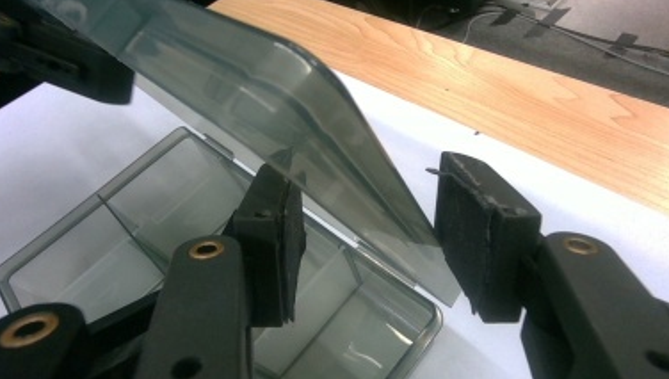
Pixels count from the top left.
Which object, pixel (550, 271) or pixel (63, 269), has more distance to the camera?
pixel (63, 269)
How far is pixel (374, 278) to the lid at (258, 91)? Give it in cm.
15.0 cm
From where this photo was taken, how far away is pixel (417, 86)? Give it in cm.
31.8 cm
What is the depth value of the lid at (258, 91)? Give it in cm.
6.8 cm
Give the depth of pixel (500, 305) relative to the camera. Give it in cm.
8.2 cm
Estimate depth: pixel (374, 278). Give it in cm.
20.0 cm
If I drew a straight line from pixel (550, 271) to pixel (500, 305), how long would it be? Give it in cm.
1.7 cm
between pixel (48, 70) and pixel (152, 235) which is further from camera
pixel (152, 235)
